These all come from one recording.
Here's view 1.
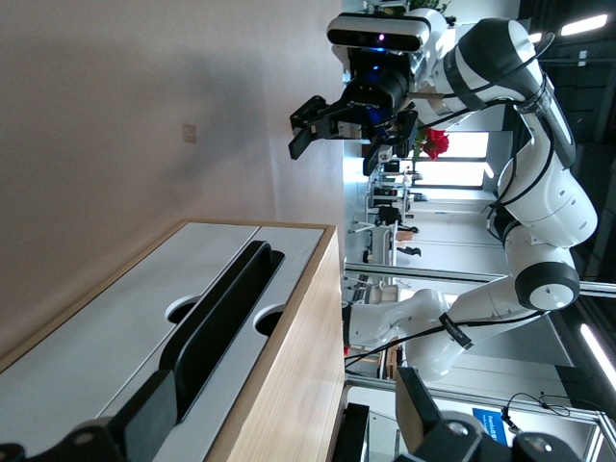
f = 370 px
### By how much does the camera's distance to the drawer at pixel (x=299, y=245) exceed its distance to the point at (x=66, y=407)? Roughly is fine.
16 centimeters

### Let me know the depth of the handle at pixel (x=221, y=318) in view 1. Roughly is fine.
28 centimeters

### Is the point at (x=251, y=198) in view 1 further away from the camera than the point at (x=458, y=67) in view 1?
yes

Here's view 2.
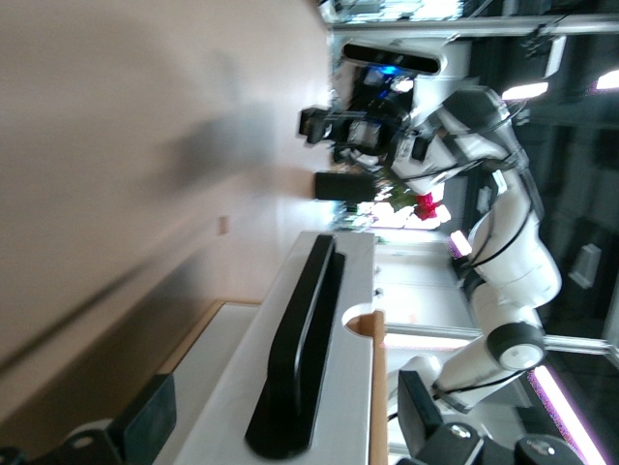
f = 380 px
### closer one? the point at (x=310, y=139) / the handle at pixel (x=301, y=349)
the handle at pixel (x=301, y=349)

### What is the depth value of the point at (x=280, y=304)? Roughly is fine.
28 centimeters

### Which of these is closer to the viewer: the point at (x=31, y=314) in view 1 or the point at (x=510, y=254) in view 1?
the point at (x=31, y=314) in view 1

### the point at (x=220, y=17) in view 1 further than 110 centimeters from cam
no

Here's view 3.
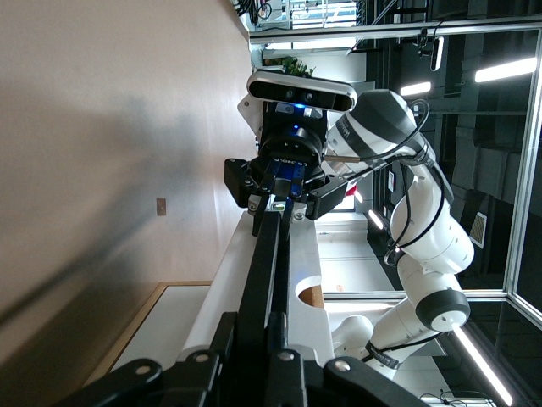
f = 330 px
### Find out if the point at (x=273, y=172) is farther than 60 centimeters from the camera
no

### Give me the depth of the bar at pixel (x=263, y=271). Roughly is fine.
18 centimeters

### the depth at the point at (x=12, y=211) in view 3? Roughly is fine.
21 centimeters

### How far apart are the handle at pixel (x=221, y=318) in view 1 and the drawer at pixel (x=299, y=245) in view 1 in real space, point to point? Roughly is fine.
15 centimeters

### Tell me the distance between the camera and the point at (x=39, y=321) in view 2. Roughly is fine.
22 centimeters

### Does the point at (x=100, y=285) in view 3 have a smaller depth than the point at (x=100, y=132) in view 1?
yes

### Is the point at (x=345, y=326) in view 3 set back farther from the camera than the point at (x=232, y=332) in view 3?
yes

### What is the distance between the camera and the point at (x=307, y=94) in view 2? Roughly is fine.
101 centimeters

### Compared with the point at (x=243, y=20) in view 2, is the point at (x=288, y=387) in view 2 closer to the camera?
yes

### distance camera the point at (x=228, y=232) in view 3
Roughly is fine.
85 centimeters

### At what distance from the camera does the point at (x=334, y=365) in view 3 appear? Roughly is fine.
11 centimeters

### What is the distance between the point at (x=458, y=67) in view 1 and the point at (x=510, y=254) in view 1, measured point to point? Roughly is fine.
50 centimeters

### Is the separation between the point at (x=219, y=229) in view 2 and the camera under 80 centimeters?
yes

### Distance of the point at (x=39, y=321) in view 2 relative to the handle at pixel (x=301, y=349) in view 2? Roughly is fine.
15 centimeters

